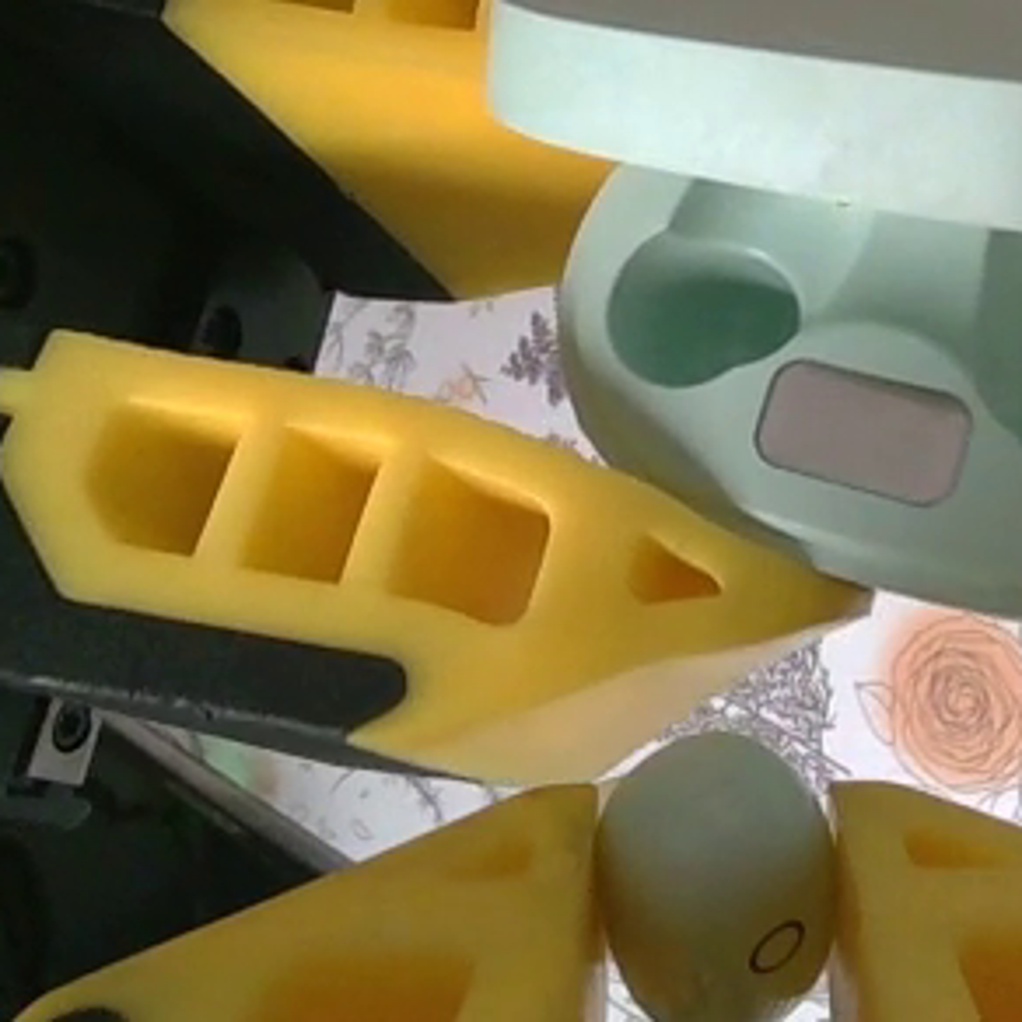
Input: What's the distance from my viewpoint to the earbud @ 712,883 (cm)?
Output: 8.0 centimeters.
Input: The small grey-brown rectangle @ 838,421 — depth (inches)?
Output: 4.0 inches.
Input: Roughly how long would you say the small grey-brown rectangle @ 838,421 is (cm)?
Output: 1.5 centimeters.
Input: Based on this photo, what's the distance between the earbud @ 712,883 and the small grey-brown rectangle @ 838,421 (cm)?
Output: 3.4 centimeters.
